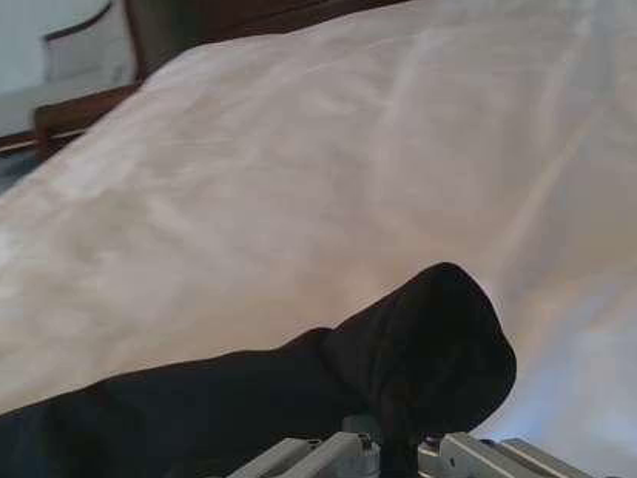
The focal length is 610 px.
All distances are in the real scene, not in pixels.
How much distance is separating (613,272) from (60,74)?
3.893 metres

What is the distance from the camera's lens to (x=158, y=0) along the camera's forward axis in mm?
3088

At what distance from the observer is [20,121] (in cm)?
327.8

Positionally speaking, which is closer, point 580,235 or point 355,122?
point 580,235

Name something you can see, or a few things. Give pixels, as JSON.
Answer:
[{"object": "black fabric", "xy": [415, 344]}]

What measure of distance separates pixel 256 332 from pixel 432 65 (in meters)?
0.570

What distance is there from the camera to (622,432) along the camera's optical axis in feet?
0.903

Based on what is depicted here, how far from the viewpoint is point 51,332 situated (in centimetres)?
54.5

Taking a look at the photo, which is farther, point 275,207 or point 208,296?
point 275,207

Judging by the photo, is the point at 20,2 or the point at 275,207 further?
the point at 20,2

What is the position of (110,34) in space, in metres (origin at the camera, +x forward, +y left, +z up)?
(3.459, 1.127, 1.107)

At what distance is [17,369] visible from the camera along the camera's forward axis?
503 millimetres

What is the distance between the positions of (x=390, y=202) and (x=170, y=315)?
0.747 ft

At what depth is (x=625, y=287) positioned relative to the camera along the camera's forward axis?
36.4 cm

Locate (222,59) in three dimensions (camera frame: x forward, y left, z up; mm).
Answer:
(1398, 211, 398)

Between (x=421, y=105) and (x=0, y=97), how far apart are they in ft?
12.355

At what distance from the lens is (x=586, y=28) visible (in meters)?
0.848

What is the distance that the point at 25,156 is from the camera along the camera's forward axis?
12.940 feet
